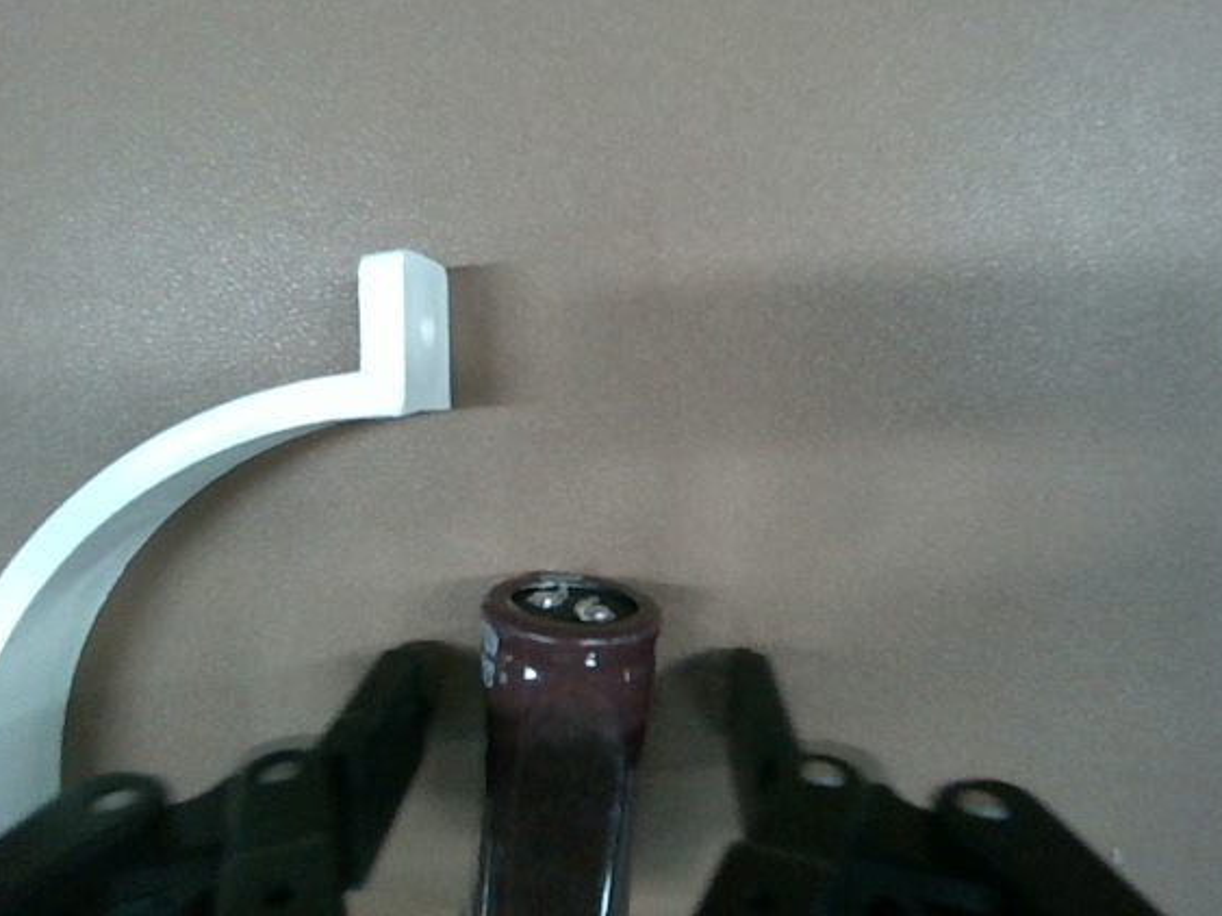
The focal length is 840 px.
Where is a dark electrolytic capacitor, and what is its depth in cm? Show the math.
Pixel: (567, 639)
Opposite edges: (489, 743), (641, 748)
Size in the image = sqrt((641 - 489)**2 + (748 - 743)**2) = 152 px
Physical size ~ 2.4 cm
Distance from the camera = focal length * physical size / size in the image = 840 * 2.4 / 152 = 13.3 cm
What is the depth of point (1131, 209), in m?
0.145
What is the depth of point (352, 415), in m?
0.126
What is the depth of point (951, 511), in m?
0.151
